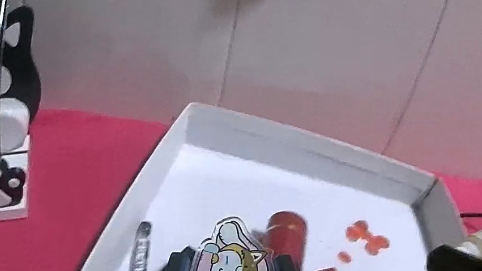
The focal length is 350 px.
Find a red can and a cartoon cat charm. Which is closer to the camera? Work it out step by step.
Red can: pixel (285, 232), depth ≈ 22.0 cm
Cartoon cat charm: pixel (231, 270), depth ≈ 11.4 cm
Comparison: 11.4 < 22.0
Answer: cartoon cat charm
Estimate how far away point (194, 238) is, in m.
0.237
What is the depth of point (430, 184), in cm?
29.8
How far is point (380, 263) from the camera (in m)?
0.250
